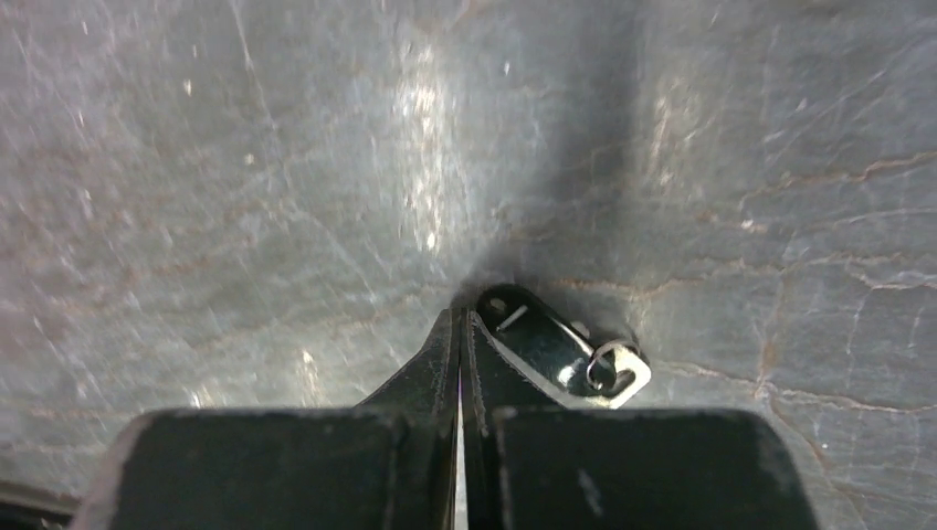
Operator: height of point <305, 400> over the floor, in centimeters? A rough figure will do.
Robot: 0cm
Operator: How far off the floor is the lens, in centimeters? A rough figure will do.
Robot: 13cm
